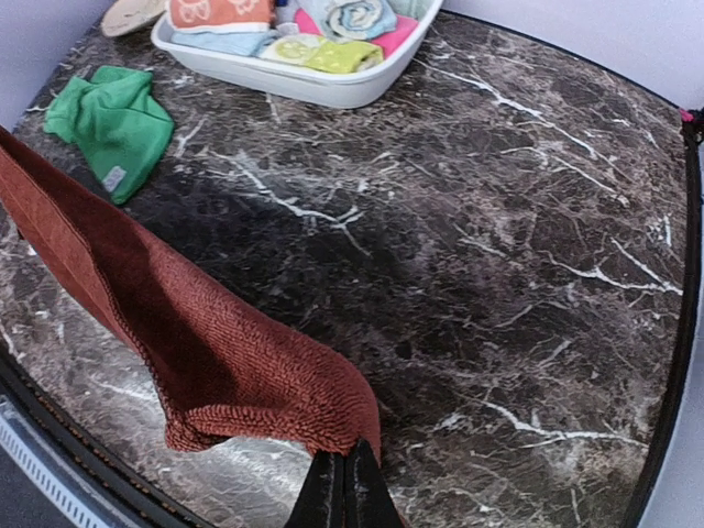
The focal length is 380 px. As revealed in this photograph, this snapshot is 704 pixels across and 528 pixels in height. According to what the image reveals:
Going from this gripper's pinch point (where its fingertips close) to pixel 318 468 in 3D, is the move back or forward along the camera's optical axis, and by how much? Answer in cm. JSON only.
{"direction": "back", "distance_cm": 1.7}

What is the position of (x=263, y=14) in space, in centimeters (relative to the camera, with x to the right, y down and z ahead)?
(-9.2, -29.3, 36.9)

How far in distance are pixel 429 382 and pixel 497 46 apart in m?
0.437

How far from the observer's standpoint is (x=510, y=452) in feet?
0.953

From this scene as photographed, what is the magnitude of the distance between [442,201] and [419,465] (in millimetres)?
254

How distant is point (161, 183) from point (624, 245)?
53.9 cm

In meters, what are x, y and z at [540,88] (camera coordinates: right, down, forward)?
(0.254, -0.225, 0.399)

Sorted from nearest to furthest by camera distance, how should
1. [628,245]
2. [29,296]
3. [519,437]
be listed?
[519,437] → [628,245] → [29,296]

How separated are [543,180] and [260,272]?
0.316 meters

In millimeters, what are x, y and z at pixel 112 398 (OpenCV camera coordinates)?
(-251, 147, 344)

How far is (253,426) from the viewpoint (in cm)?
8.5

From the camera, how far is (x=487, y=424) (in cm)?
30.2

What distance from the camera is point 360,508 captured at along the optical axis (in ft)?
0.205

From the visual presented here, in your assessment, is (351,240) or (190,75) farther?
(190,75)

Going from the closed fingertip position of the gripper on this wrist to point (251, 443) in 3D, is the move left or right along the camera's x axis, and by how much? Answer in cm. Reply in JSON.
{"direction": "left", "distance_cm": 8.5}

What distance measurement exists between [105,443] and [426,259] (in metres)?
0.399

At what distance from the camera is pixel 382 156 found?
1.280ft

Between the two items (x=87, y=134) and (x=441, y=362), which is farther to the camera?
(x=87, y=134)

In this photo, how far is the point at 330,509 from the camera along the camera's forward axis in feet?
0.207

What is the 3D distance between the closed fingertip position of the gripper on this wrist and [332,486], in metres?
0.023

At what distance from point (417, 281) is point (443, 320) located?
0.045 meters

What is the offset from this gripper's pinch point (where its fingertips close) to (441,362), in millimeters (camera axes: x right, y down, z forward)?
(89, 36, 230)

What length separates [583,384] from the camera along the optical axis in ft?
0.979

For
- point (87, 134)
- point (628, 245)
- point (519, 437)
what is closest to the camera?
point (519, 437)

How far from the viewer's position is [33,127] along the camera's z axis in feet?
1.647

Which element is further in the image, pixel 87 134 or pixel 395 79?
pixel 87 134

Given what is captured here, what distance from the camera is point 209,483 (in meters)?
0.310
